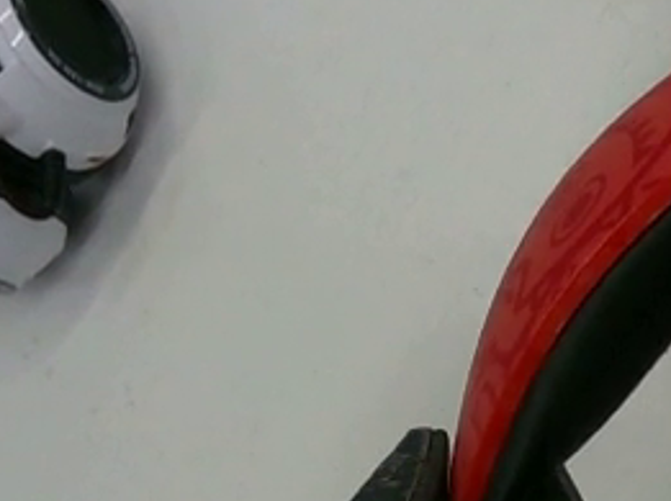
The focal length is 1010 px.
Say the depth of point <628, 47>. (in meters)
Depth: 0.393 meters.
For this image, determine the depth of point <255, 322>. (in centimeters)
It's roughly 43.4 centimeters from the lens.
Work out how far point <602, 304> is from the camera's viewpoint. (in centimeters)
It's roughly 10.2 centimeters from the lens.
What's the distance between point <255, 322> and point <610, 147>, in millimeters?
About 331 millimeters apart.
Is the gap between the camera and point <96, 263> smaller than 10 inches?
No.
